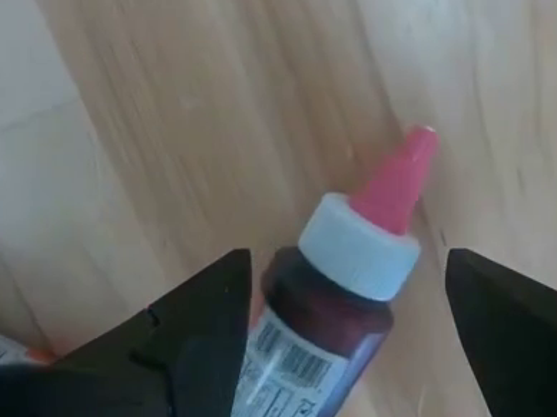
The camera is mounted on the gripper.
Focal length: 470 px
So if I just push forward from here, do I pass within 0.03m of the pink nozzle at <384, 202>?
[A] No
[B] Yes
[B] Yes
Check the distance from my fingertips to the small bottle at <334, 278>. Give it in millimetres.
8mm
